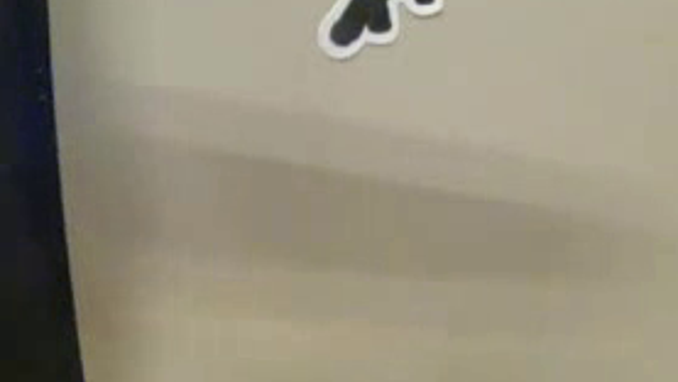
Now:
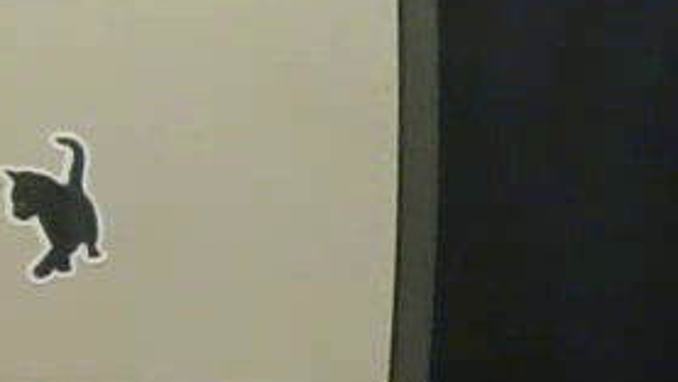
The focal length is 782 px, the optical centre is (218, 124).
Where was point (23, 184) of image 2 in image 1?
out of view
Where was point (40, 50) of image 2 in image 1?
out of view
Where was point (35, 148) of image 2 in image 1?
out of view
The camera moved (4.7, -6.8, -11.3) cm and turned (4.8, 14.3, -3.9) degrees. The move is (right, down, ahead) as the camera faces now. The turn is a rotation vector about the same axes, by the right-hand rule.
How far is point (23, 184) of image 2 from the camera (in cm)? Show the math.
Same point in image 1: out of view, so can't triangulate
Depth by eye ≈ 27.1 cm
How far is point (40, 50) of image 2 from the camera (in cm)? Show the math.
Same point in image 1: out of view, so can't triangulate
Depth by eye ≈ 27.5 cm
